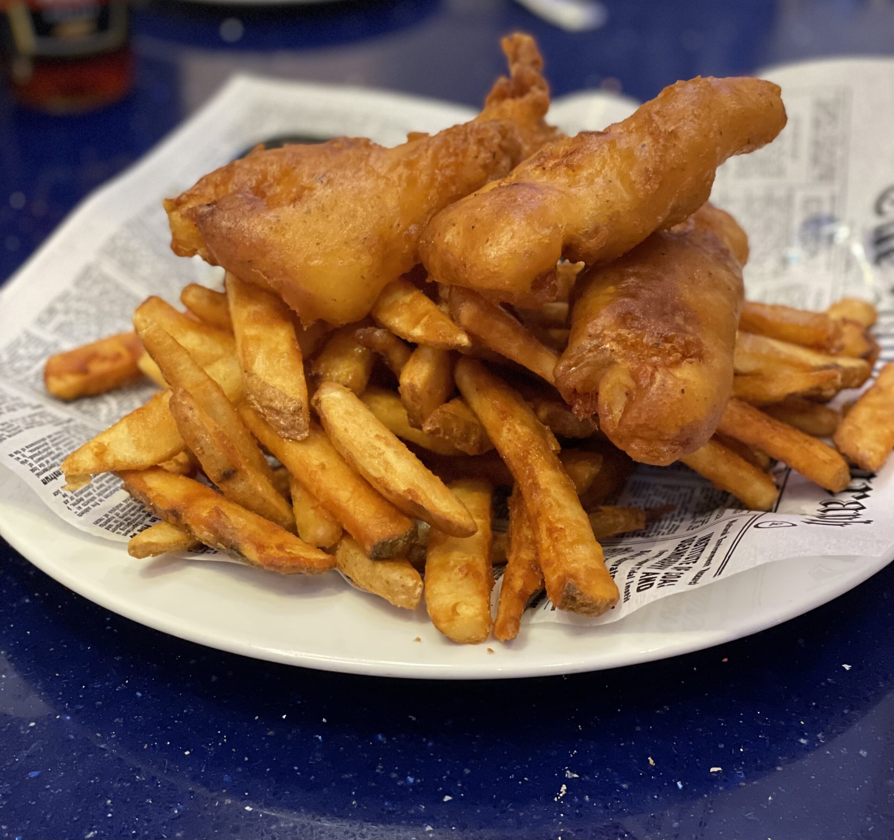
### What's the actual width across the battered fried fish fillet near x=355, y=201?
1.7 inches.

### distance from the thick cut french fry near x=543, y=494 to the battered fried fish fillet near x=355, y=201?
4.0 inches.

### Could you tell me the width of the thick cut french fry near x=543, y=494?
0.6 inches.

